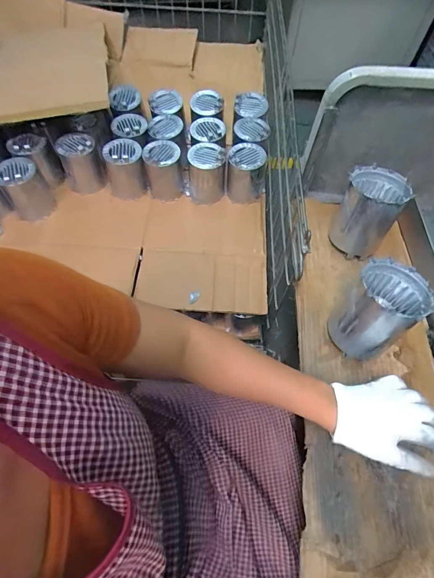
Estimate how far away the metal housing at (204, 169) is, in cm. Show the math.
Edge pixels: (206, 142), (206, 204)
True size ~ 15.1 cm
Size in pixels = 204 - 142 = 62 px
Focal length ~ 330 px
Distance from the camera = focal length * true size / size in pixels = 330 * 15.1 / 62 = 80.4 cm
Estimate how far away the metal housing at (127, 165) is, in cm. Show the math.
Edge pixels: (120, 138), (129, 199)
True size ~ 15.2 cm
Size in pixels = sqrt((129 - 120)**2 + (199 - 138)**2) = 62 px
Distance from the camera = focal length * true size / size in pixels = 330 * 15.2 / 62 = 80.9 cm
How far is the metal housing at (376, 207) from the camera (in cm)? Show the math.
Edge pixels: (392, 170), (337, 249)
True size ~ 16.1 cm
Size in pixels = sqrt((392 - 337)**2 + (249 - 170)**2) = 96 px
Distance from the camera = focal length * true size / size in pixels = 330 * 16.1 / 96 = 55.3 cm
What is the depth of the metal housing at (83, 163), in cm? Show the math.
Edge pixels: (70, 133), (94, 193)
True size ~ 15.5 cm
Size in pixels = sqrt((94 - 70)**2 + (193 - 133)**2) = 65 px
Distance from the camera = focal length * true size / size in pixels = 330 * 15.5 / 65 = 78.7 cm
